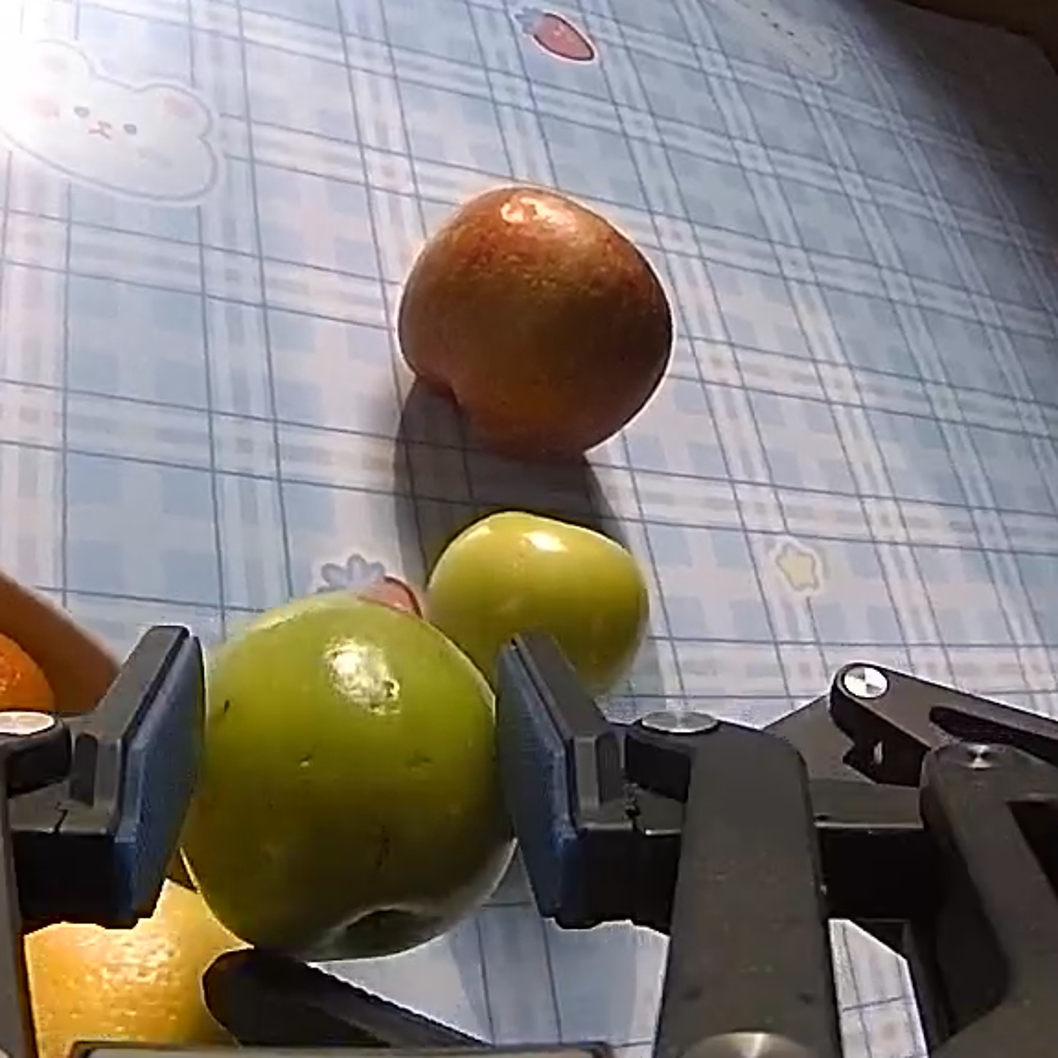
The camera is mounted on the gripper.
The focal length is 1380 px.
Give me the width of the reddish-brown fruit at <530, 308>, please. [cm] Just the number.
6.3
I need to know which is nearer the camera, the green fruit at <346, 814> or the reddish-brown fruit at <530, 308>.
green fruit
